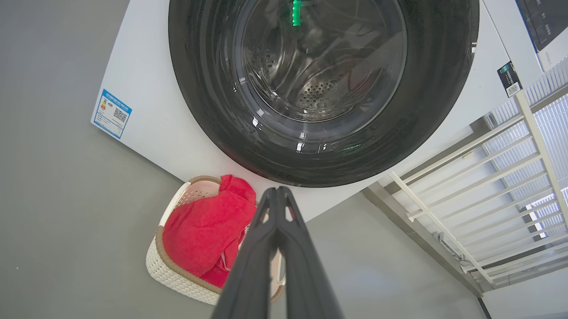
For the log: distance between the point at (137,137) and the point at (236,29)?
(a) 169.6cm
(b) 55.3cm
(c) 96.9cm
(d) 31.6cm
d
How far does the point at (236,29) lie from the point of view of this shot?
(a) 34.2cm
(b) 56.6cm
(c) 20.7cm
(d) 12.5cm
a
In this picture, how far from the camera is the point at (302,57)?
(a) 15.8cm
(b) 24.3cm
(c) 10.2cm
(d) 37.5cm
d
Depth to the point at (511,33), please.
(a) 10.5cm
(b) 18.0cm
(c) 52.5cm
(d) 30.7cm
d
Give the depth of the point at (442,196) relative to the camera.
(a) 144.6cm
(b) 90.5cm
a
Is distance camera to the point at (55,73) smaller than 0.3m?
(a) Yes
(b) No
b
